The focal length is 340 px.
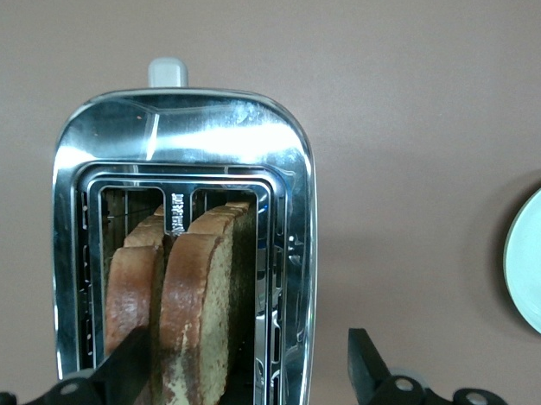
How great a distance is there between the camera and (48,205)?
37.4cm

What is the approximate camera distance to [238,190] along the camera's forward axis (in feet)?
0.609

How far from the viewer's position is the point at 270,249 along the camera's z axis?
18.7 centimetres

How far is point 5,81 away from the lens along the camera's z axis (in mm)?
362

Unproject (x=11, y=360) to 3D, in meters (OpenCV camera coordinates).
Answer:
(-0.306, 0.187, 0.392)

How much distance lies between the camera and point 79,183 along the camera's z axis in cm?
18.6

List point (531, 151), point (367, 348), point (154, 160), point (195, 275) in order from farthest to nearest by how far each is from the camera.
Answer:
point (531, 151) > point (154, 160) > point (195, 275) > point (367, 348)

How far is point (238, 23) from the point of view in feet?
1.147

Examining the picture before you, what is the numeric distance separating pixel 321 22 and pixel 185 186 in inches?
10.28

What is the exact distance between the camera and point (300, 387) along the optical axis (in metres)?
0.197

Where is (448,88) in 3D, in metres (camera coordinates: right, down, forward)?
(0.187, -0.119, 0.349)

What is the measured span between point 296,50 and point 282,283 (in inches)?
10.29

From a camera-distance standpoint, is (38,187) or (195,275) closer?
(195,275)

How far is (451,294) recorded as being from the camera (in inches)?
14.50

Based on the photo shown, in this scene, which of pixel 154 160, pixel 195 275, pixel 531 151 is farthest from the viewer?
pixel 531 151

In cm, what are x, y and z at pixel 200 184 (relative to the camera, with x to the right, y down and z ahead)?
(-3.8, -1.0, 18.3)

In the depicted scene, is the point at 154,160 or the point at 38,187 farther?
the point at 38,187

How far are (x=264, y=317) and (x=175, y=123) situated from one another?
11.8cm

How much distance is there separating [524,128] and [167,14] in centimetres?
39.4

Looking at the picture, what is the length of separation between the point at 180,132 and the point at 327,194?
21.6 centimetres

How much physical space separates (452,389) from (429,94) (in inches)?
13.09

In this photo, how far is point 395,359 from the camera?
377 millimetres

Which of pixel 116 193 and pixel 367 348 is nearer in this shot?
pixel 367 348
